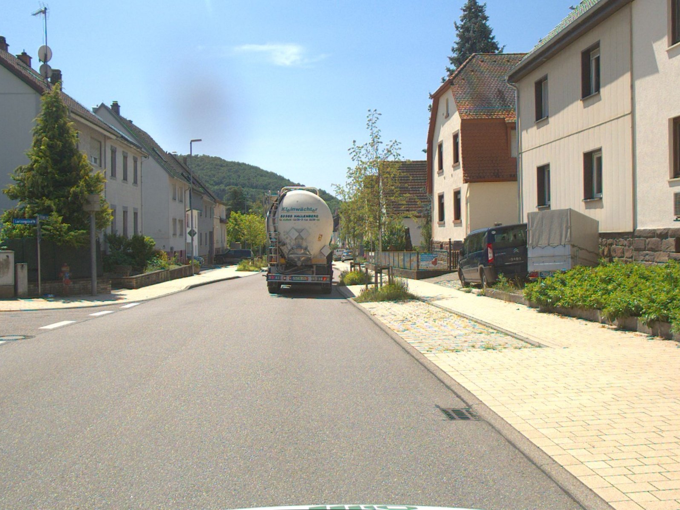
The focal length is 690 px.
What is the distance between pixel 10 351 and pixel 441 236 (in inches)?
1250

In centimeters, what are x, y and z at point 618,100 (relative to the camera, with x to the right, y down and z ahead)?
(728, -385, 1806)

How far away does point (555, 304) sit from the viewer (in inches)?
600

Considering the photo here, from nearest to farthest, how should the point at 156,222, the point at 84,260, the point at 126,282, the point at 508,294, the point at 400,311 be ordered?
the point at 400,311 → the point at 508,294 → the point at 84,260 → the point at 126,282 → the point at 156,222

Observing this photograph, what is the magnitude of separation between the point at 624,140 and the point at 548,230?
298cm

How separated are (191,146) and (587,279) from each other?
32.4m

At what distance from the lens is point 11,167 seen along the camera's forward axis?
88.6ft

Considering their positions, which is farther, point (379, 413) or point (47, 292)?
point (47, 292)

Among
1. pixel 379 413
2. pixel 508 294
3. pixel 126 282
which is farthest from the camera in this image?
pixel 126 282

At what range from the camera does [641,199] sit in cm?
1719

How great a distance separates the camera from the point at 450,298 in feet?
66.4

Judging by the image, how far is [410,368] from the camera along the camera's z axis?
29.9 ft

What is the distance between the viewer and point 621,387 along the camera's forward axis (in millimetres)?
7357

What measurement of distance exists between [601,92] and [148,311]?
530 inches

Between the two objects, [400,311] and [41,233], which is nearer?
[400,311]

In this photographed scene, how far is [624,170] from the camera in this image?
1787 cm

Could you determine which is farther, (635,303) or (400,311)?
(400,311)

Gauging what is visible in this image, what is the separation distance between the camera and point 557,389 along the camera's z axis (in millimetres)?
7378

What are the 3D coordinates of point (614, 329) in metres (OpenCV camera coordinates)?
(4.73, 1.22, 11.92)

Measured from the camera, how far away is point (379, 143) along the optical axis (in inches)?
855

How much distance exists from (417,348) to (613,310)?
12.6 ft

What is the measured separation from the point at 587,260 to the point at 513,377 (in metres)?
11.0

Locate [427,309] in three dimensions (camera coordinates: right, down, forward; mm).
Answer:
(2212, 1309, 17393)
